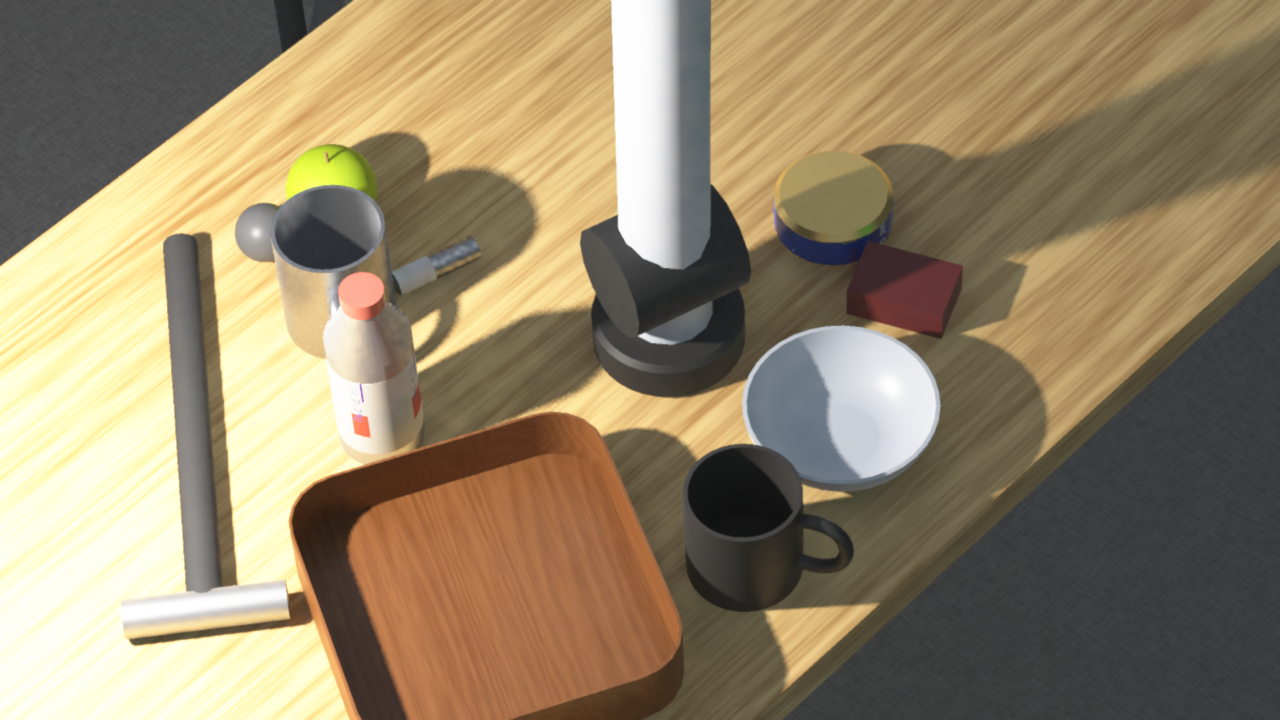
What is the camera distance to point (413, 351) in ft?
8.644

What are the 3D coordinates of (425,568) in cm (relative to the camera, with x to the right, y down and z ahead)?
(-14.4, 14.0, 263.7)

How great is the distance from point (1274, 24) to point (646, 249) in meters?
0.576

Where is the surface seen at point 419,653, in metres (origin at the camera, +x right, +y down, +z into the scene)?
(-0.146, 0.194, 2.596)

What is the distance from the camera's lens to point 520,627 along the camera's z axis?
8.548ft

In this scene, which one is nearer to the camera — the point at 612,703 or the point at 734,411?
the point at 612,703

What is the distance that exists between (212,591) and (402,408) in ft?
0.589

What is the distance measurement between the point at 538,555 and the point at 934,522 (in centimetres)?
26.8

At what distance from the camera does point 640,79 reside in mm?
2480

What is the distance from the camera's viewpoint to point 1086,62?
2896 mm

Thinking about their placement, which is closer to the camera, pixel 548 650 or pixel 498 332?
pixel 548 650

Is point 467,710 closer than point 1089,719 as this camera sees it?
Yes

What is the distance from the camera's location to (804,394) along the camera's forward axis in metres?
2.709

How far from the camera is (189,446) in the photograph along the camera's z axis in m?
2.679

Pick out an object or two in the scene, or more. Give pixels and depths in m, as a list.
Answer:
- can (832,207): 2.775 m
- block (904,289): 2.739 m

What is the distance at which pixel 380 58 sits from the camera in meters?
2.924

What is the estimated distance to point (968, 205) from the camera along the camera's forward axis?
281.7cm

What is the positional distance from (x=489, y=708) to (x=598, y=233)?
0.331 meters
